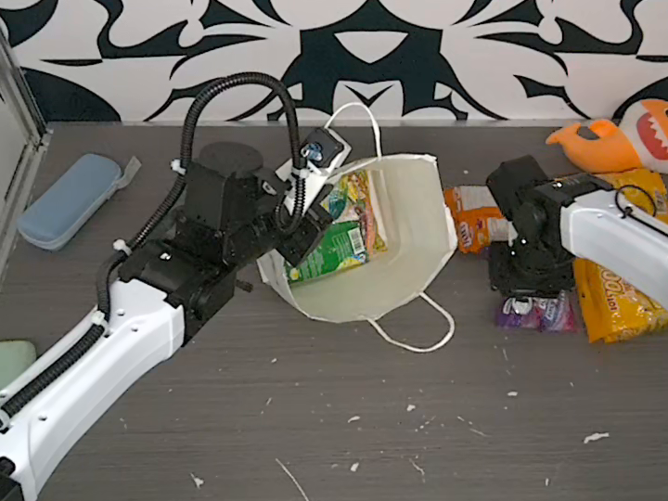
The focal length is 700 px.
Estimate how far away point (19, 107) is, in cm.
120.1
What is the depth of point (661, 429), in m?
0.882
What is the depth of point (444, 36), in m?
1.152
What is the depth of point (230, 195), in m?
0.612
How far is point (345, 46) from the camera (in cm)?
116.6
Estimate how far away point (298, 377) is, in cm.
94.0
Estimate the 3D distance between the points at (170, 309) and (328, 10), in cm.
68.5
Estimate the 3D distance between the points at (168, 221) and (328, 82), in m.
0.638
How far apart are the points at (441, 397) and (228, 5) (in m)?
0.669
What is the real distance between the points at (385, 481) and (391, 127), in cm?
60.6
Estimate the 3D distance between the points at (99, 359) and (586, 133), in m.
0.922
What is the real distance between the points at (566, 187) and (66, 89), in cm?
87.2
